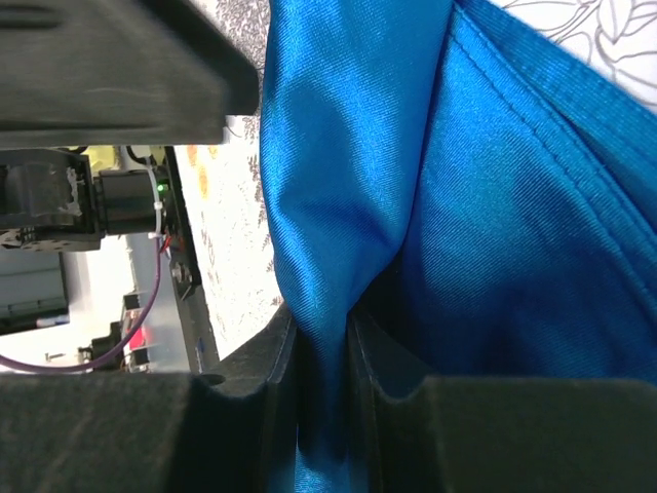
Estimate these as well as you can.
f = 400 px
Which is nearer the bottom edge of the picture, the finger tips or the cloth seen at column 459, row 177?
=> The finger tips are closer to the bottom edge than the cloth seen at column 459, row 177.
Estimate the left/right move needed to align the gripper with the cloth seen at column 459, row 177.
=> 0.035 m to the right or so.
